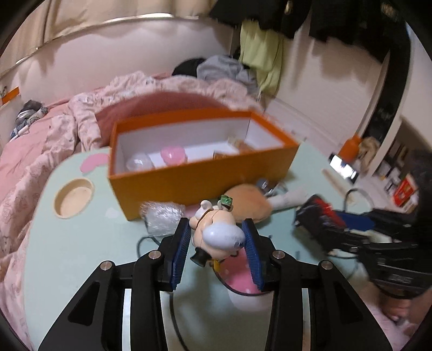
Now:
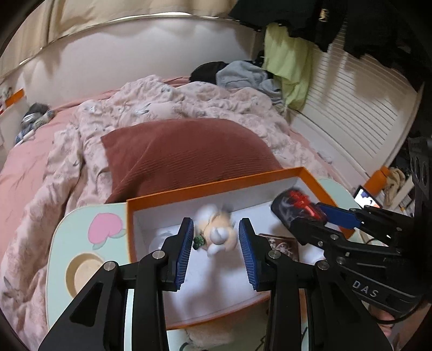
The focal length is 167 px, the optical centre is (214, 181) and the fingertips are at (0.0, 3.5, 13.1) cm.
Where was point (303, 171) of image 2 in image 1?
[254, 114]
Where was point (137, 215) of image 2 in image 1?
[120, 138]
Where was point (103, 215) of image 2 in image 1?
[93, 156]
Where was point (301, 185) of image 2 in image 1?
[254, 125]
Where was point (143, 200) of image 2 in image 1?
[125, 124]
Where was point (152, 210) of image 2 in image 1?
[133, 134]
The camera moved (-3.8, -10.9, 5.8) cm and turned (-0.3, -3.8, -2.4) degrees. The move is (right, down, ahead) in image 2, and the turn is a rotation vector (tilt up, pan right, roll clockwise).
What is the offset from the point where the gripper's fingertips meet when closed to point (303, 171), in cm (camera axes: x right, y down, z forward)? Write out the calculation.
Match in image 1: (254, 114)
Lens distortion: too large to triangulate
Depth ≈ 22.4 cm
Right of the camera ≈ 13.3 cm
Down from the camera ≈ -1.5 cm
Offset = (right, down, depth) − fingertips = (13.3, -1.5, 22.4) − (0.0, 3.5, 13.1) = (13.3, -5.0, 9.3) cm
Between the fingers? no
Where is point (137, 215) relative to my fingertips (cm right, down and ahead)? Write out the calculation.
Match in image 1: (120, 138)
Lens distortion: too large to triangulate
Depth ≈ 16.8 cm
Right of the camera ≈ -8.6 cm
Down from the camera ≈ 3.8 cm
Offset = (right, down, depth) − fingertips = (-8.6, 3.8, 16.8) − (0.0, 3.5, 13.1) = (-8.6, 0.3, 3.7) cm
Between the fingers? no
